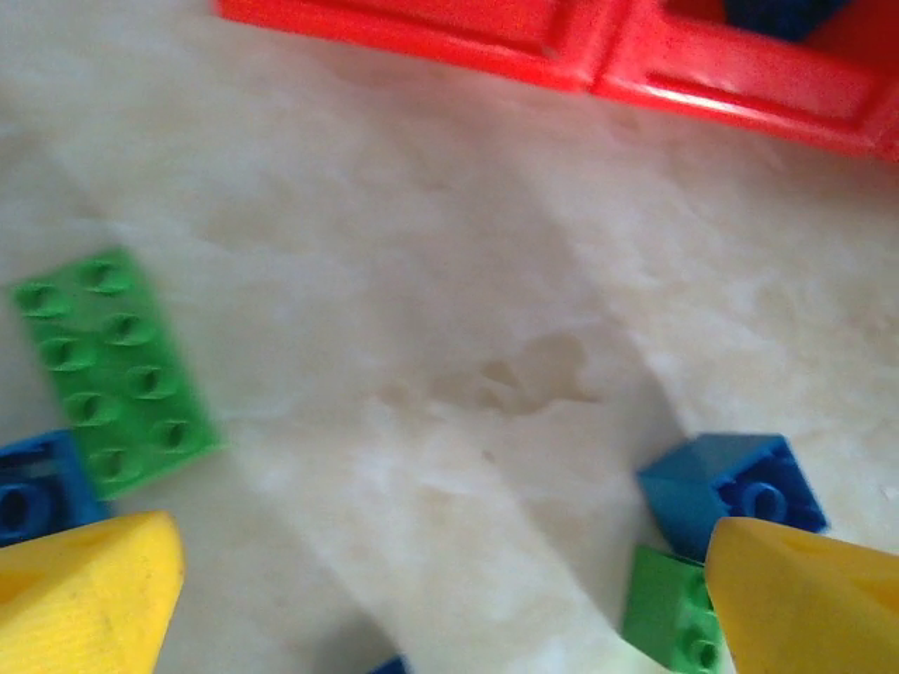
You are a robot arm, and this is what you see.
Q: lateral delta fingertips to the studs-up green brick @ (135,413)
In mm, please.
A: Probably 83 millimetres left.
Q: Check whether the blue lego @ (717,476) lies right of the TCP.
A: yes
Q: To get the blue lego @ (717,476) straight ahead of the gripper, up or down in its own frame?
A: It's down in the gripper's frame.
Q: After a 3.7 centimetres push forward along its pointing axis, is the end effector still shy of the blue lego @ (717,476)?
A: yes
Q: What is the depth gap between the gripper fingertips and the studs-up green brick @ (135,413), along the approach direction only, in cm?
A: 5.3 centimetres from the fingertips.
